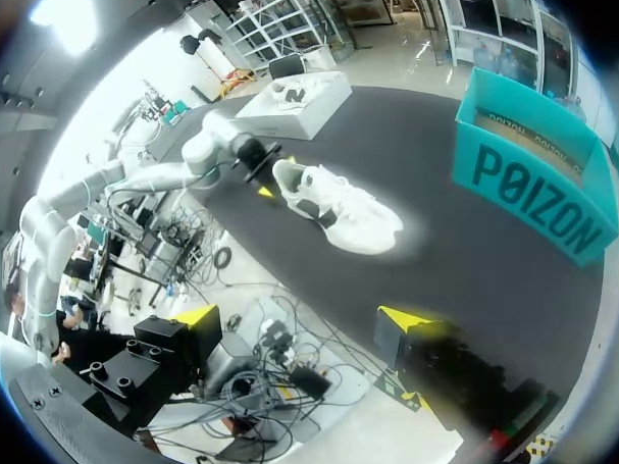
depth of the surface at (174, 374)
I need it in centimeters. Return JSON.
Answer:
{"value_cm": 6.0}
Estimate the real-world distance between the surface at (455, 127) and the surface at (295, 132). I need it in centimeters. Return JSON.
Answer:
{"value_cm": 47.2}
What's the camera depth reading for the surface at (295, 132), in centimeters? Return JSON.
Answer:
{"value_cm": 61.7}
The surface at (225, 100) is less than 89 cm from camera, true? Return JSON.
Answer:
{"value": false}
Depth estimate for the surface at (455, 127), please. I need it in centimeters. Return JSON.
Answer:
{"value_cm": 42.0}
Nearer to camera: the surface at (187, 210), or the surface at (162, 150)? Return JSON.
Answer:
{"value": "surface at (162, 150)"}
